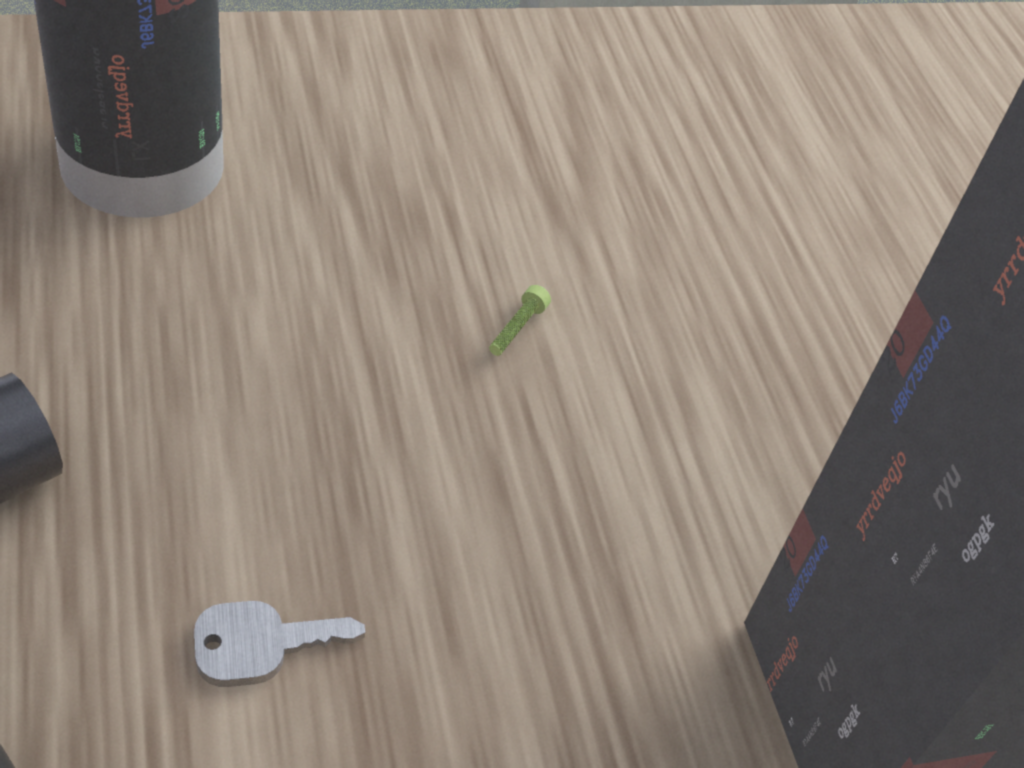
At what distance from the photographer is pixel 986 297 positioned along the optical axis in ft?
0.716

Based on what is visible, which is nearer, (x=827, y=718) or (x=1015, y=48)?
(x=827, y=718)

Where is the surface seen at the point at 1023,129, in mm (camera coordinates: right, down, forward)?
(78, -39, 205)

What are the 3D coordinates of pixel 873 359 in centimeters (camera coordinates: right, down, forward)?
(10.4, -0.7, 39.0)

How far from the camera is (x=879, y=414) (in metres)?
0.254

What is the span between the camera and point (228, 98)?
1.398ft

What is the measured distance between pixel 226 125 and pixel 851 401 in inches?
8.08

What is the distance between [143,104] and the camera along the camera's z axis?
35.7 cm

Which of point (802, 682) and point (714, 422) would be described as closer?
point (802, 682)

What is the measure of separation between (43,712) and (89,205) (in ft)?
0.518

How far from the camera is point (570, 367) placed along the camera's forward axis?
372mm

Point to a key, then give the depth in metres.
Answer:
(259, 641), 0.301 metres

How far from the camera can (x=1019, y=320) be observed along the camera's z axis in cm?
21.0

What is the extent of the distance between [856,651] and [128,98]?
0.750 feet

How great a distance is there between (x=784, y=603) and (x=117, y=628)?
149 mm

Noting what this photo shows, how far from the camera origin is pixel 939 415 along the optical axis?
0.234m

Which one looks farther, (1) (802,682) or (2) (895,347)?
(1) (802,682)

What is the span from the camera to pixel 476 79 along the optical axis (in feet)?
1.475
